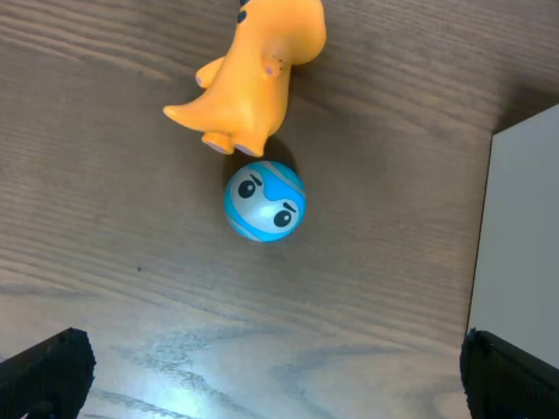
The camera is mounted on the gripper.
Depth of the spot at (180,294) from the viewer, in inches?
12
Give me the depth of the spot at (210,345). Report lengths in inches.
12
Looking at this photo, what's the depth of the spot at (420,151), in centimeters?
34
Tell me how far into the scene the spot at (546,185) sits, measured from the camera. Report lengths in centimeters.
28
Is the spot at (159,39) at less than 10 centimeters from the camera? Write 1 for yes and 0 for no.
0
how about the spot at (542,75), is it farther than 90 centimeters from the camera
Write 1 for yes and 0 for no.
0
